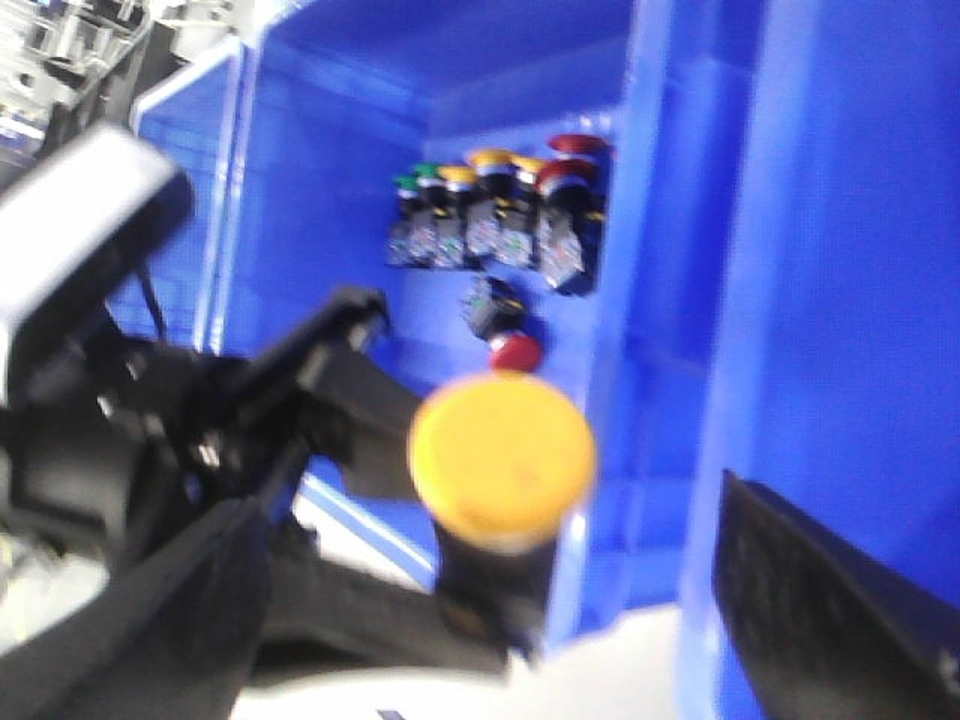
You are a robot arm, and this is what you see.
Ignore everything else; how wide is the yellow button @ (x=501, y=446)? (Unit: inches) 1.5 inches
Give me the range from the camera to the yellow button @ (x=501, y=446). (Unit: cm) 15.3 centimeters
